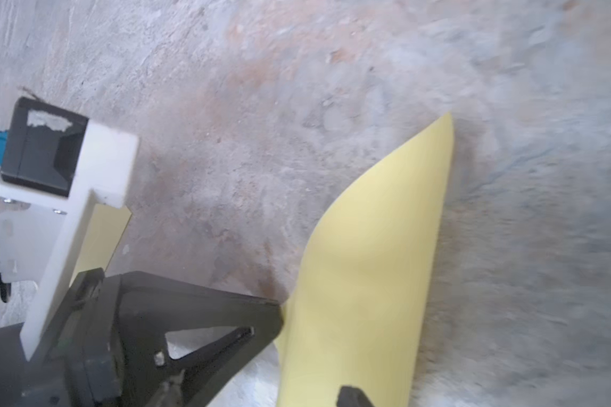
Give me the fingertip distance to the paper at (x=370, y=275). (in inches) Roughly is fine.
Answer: 3 inches
